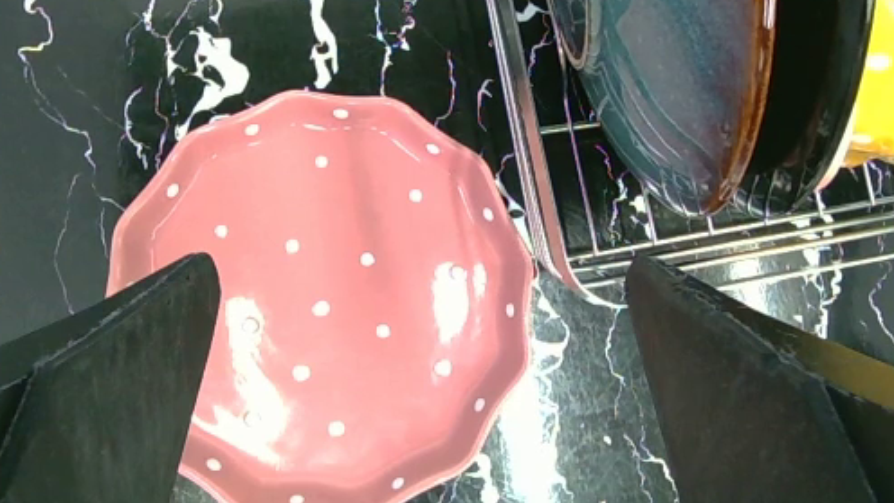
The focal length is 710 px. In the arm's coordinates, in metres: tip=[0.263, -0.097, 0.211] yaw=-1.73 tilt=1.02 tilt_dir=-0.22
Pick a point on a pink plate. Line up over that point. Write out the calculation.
Pink plate: pixel (372, 347)
Where the gripper would land: (390, 282)
Offset right in the image ≈ -0.008 m
Offset up in the image ≈ -0.031 m
Image right, in the arm's axes = (cos(yaw), sin(yaw)) = (cos(-1.73), sin(-1.73)) = (-0.159, -0.987)
Image up, in the arm's axes = (-sin(yaw), cos(yaw)) = (0.987, -0.159)
Move = offset right × image right + offset up × image up = -0.008 × (-0.159, -0.987) + (-0.031) × (0.987, -0.159) = (-0.029, 0.013) m
Target = tip + move = (0.263, -0.097) + (-0.029, 0.013) = (0.234, -0.084) m
Length of the move = √((-0.029)² + 0.013²) = 0.032 m
Lined up to begin with (within 0.02 m)? 0.032 ≥ 0.02, so no
